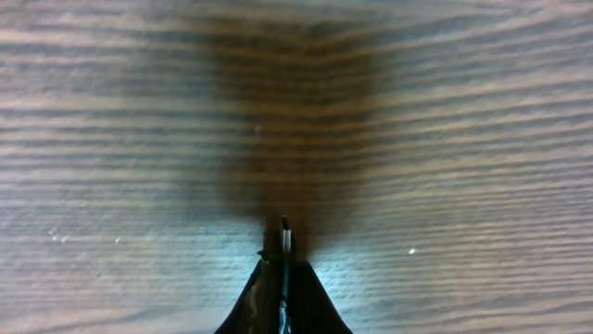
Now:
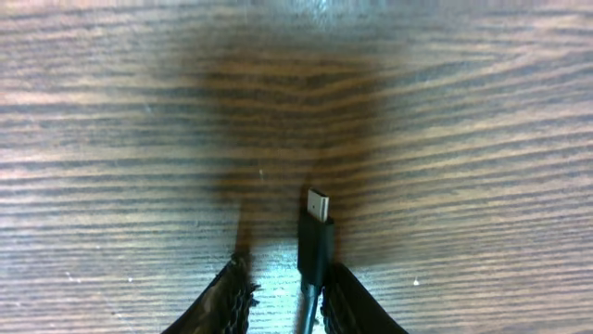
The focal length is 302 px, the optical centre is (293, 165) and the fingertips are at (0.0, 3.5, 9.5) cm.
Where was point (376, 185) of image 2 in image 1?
[377, 147]
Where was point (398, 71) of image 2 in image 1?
[407, 23]
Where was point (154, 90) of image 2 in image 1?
[144, 33]
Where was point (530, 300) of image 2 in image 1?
[524, 271]
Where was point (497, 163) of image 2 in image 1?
[503, 128]
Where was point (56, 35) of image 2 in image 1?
out of view
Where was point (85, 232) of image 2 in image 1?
[69, 189]
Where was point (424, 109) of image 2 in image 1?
[433, 67]
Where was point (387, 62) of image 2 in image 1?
[396, 12]
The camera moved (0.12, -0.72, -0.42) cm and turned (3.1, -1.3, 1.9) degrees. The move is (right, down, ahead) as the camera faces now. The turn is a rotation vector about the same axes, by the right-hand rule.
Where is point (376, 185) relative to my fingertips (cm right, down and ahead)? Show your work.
In image 1: (377, 147)
Lens distortion: small
With the camera's turn undone = (377, 147) rotated by (-3.1, 1.3, -1.9) degrees = (384, 160)
Disparity in y = 160 − 185 = -25 px
Pixels from centre = 160 − 165 = -5 px
Depth = (focal length × move down − pixels from centre × move ahead) ÷ disparity = (302 × (-0.72) − (-5) × (-0.42)) ÷ (-25) = (-217.44 − 2.1) ÷ (-25) = -219.54 ÷ (-25) = 8.8 cm
Right of the camera = (x − centre x) × depth ÷ focal length = (376 − 293) × 8.8 ÷ 302 = 2.4 cm
Down from the camera = (y − centre y) × depth ÷ focal length = (185 − 165) × 8.8 ÷ 302 = 0.6 cm
Offset = (right, down, depth) − fingertips = (2.4, 0.6, 8.8) − (0.0, 3.5, 9.5) = (2.4, -2.9, -0.7) cm
Between the fingers? no
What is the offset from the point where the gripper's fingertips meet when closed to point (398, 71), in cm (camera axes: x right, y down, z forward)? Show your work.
In image 1: (407, 23)
Lens distortion: small
With the camera's turn undone = (407, 23) rotated by (-3.1, 1.3, -1.9) degrees = (408, 38)
Disparity in y = 38 − 71 = -33 px
Pixels from centre = 38 − 165 = -127 px
Depth = (focal length × move down − pixels from centre × move ahead) ÷ disparity = (302 × (-0.72) − (-127) × (-0.42)) ÷ (-33) = (-217.44 − 53.34) ÷ (-33) = -270.78 ÷ (-33) = 8.2 cm
Right of the camera = (x − centre x) × depth ÷ focal length = (398 − 293) × 8.2 ÷ 302 = 2.9 cm
Down from the camera = (y − centre y) × depth ÷ focal length = (71 − 165) × 8.2 ÷ 302 = -2.6 cm
Offset = (right, down, depth) − fingertips = (2.9, -2.6, 8.2) − (0.0, 3.5, 9.5) = (2.9, -6.1, -1.3) cm
Between the fingers? no
